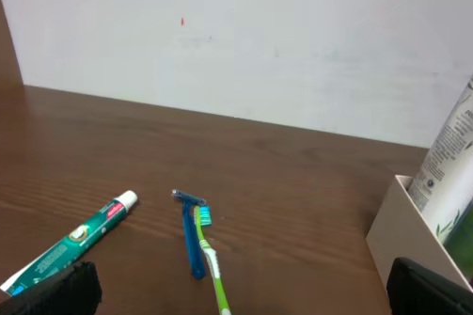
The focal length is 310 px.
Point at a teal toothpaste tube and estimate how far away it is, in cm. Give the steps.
Position in the image: (66, 251)
Edge pixels: (64, 237), (79, 256)
Span in pixels = √((79 - 64)² + (256 - 237)²) = 24 px
True span ≈ 2.4 cm
Distance from the camera = focal length · true span / span in pixels = 310 · 2.4 / 24 = 31.0 cm
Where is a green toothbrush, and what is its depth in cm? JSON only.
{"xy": [201, 210], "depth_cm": 35.7}
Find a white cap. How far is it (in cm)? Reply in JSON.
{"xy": [128, 197], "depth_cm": 34.6}
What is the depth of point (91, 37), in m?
0.58
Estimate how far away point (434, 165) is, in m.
0.26
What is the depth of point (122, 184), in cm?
40.0
